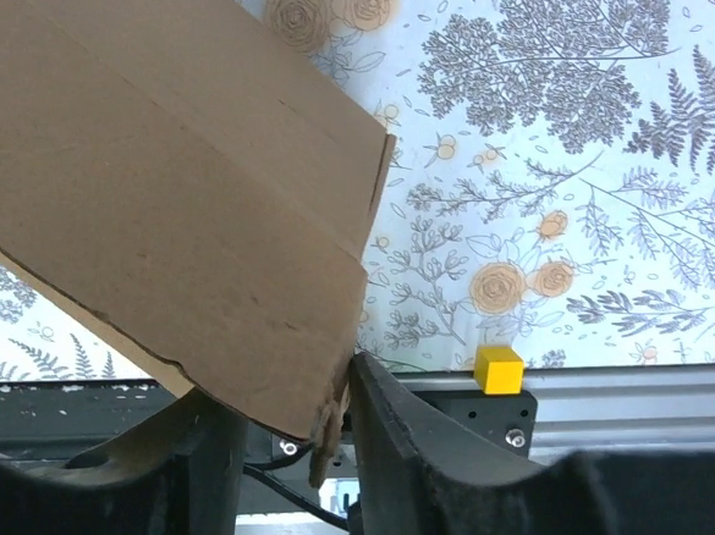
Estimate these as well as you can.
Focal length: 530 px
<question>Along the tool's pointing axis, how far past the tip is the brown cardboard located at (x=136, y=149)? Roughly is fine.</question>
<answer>0.03 m</answer>
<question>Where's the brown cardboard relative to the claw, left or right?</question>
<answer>left</answer>
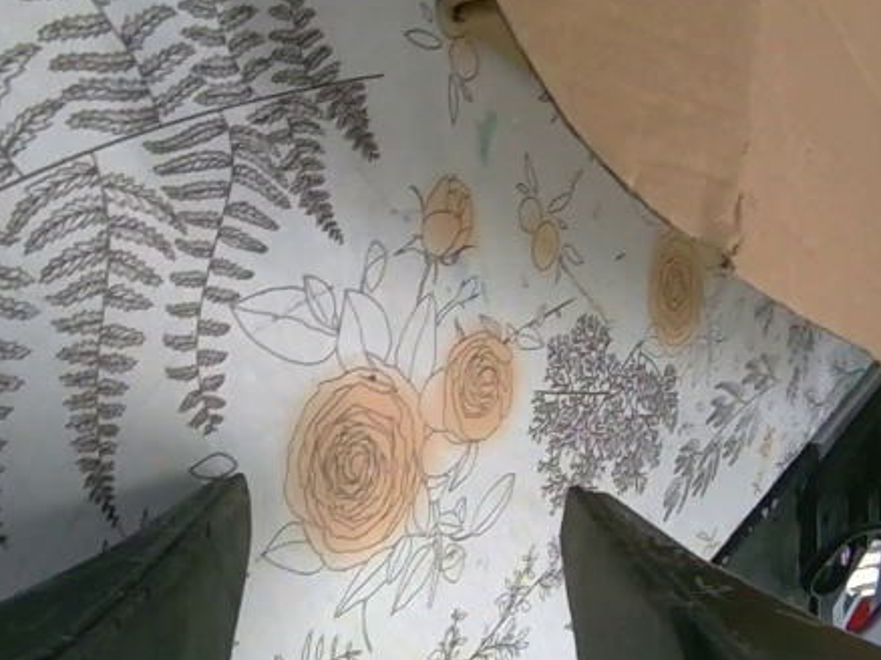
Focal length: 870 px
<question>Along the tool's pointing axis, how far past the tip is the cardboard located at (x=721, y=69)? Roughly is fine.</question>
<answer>0.04 m</answer>
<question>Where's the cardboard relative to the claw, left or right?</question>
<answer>right</answer>
